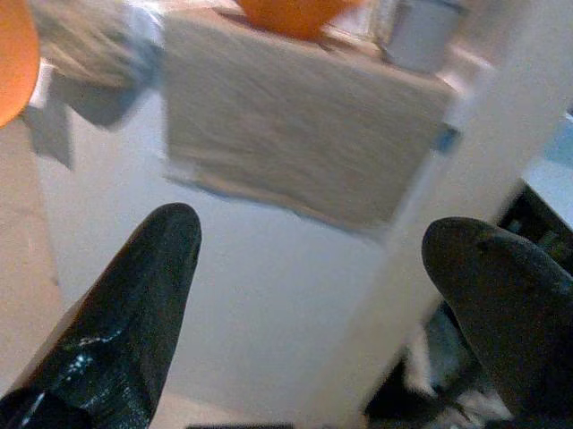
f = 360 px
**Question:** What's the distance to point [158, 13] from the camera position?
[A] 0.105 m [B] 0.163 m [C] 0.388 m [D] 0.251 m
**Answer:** [C] 0.388 m

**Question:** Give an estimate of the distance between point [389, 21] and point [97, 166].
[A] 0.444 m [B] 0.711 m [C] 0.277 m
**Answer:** [A] 0.444 m

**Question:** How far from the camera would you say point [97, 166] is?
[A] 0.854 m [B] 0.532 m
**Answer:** [B] 0.532 m

